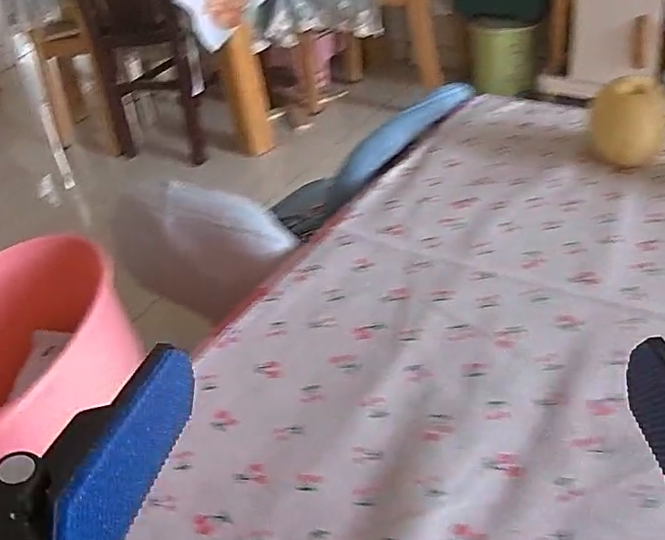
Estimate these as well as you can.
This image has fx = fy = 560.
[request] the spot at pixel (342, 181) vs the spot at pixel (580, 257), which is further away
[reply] the spot at pixel (342, 181)
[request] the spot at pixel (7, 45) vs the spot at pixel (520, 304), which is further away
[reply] the spot at pixel (7, 45)
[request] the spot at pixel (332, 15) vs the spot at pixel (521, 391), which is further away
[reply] the spot at pixel (332, 15)
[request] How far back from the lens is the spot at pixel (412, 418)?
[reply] 29.7 cm
